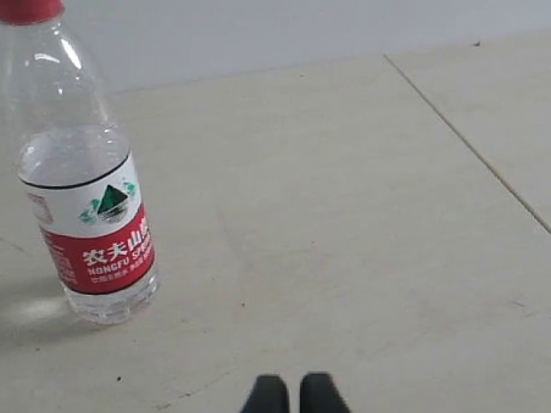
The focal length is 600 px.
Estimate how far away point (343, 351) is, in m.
0.406
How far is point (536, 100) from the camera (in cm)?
64.0
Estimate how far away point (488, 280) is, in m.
0.454
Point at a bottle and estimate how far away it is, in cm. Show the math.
Location: (82, 171)
Endpoints: (18, 169), (121, 128)
Span in the image = √((121 − 18)² + (169 − 128)²) = 111 px
True span ≈ 6.0 cm
Distance = focal length × true span ÷ span in the image = 600 × 6.0 ÷ 111 = 32.4 cm
